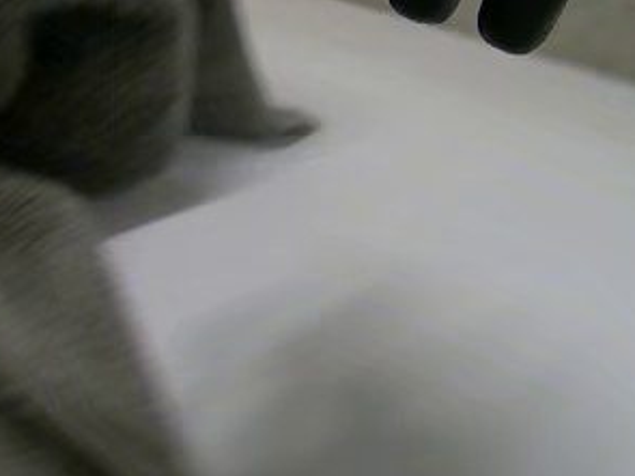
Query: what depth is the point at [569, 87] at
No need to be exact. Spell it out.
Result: Sixty-one centimetres.
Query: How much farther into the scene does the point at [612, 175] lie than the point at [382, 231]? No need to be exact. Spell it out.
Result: Ten centimetres.
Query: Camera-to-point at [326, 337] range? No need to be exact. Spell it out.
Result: Thirty centimetres.
